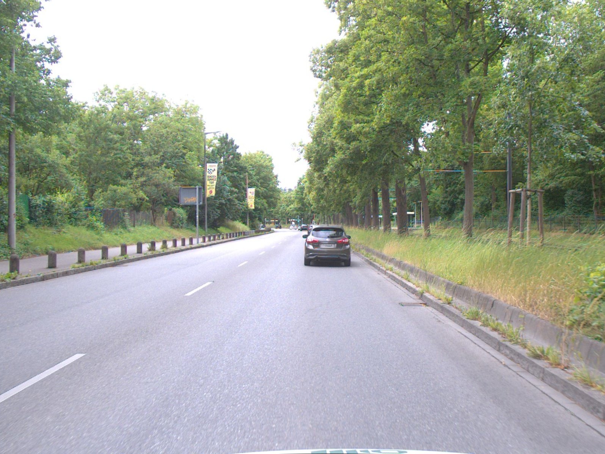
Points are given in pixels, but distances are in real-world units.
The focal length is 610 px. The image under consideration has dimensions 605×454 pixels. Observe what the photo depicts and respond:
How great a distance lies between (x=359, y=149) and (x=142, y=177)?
35.8 meters

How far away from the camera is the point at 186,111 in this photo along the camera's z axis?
234 feet

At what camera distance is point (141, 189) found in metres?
51.6

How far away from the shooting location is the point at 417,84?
69.8ft

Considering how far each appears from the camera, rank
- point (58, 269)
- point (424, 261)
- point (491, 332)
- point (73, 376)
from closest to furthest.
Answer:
point (73, 376) → point (491, 332) → point (424, 261) → point (58, 269)

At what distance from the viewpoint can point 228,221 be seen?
263ft

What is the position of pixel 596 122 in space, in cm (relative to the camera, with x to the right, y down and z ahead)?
(693, -234, 1409)

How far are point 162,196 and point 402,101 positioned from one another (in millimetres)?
32843

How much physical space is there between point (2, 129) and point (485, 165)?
45.2m

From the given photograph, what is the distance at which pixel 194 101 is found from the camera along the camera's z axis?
244 feet

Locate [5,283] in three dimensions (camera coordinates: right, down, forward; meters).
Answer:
(-7.45, 1.34, 15.63)

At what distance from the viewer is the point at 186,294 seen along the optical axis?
13.2 metres

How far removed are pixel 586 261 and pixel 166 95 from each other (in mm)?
67705

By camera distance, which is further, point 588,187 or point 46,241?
point 588,187

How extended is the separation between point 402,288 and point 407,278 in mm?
1294

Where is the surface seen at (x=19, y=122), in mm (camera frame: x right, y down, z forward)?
(-11107, -3923, 24460)

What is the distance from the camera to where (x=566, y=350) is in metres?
6.22

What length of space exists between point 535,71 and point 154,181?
4410 centimetres

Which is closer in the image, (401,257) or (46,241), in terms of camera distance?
(401,257)

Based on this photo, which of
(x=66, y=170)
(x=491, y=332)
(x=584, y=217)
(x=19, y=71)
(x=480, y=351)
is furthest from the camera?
(x=66, y=170)

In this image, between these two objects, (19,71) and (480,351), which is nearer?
(480,351)

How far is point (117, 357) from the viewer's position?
6983mm

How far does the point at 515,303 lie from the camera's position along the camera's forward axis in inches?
349
